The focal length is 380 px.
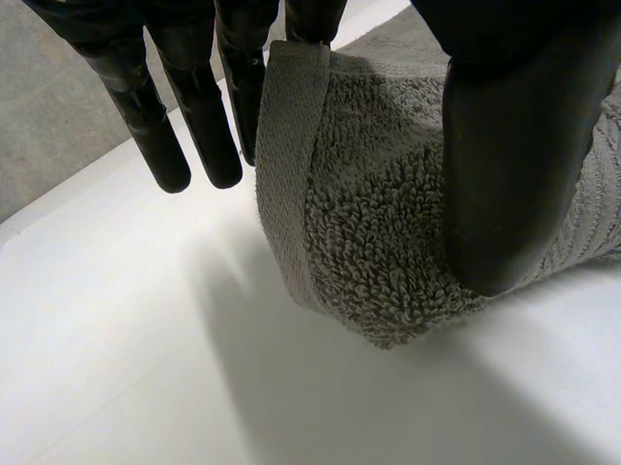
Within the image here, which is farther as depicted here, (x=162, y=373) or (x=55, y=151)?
(x=55, y=151)

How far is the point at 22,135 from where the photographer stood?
0.547m

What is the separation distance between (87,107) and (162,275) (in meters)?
0.411

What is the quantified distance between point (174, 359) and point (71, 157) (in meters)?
0.485

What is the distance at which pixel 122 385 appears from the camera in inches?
9.54

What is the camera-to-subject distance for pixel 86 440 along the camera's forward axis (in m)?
0.223

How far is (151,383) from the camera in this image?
0.781ft

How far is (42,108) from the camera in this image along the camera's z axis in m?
0.545

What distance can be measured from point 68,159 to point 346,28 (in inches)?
18.34

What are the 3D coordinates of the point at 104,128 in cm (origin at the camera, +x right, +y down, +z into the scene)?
(-32.3, -16.8, 58.9)

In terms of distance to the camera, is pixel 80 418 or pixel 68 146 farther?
pixel 68 146

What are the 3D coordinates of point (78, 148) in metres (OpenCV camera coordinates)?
(-0.361, -0.135, 0.584)

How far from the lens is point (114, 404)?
0.768ft

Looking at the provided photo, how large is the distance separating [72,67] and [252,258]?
1.542ft

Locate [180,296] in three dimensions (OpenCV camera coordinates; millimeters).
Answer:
(-96, 45, 281)

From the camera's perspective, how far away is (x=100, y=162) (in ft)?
1.865

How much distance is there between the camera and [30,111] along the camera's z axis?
541mm

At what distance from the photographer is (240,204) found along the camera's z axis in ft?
1.104

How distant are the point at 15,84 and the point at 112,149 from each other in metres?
0.142

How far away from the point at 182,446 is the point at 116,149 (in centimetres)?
50.6

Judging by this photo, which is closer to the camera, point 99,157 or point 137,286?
point 137,286
